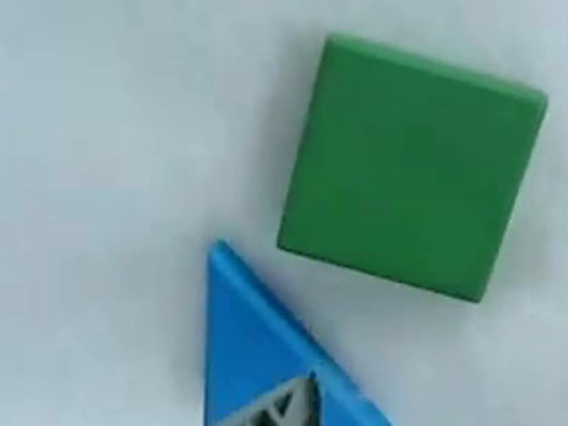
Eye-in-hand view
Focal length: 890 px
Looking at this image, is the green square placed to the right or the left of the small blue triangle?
right

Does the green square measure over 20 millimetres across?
yes

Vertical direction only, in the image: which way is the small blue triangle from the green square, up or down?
down

